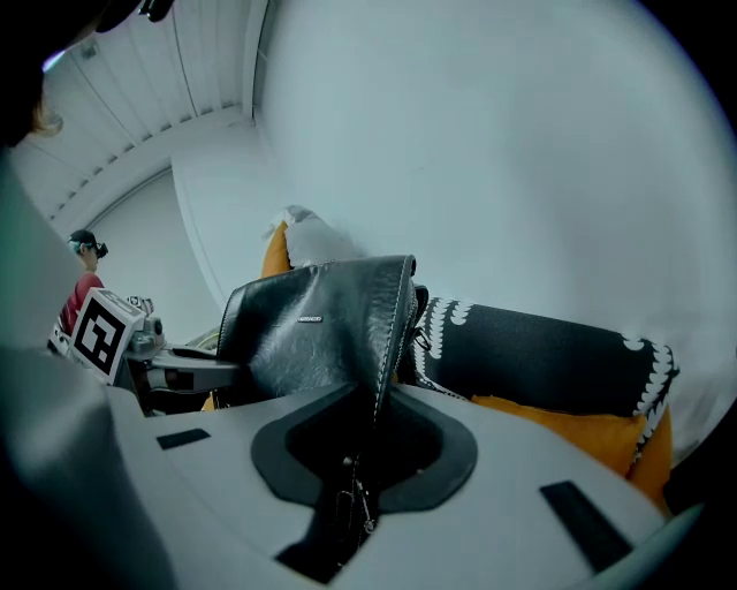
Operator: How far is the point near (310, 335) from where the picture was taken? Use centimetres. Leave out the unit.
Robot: 12.2
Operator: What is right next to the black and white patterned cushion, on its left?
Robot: A black leather-like bag
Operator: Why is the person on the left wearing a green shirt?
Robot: The person's shirt is red, not green.
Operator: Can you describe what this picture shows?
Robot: A wide-angle view shows a gripper at a black leather-like bag, with orange and patterned cushions behind it, a pale wall, and a person wearing a cap and headgear on the left.
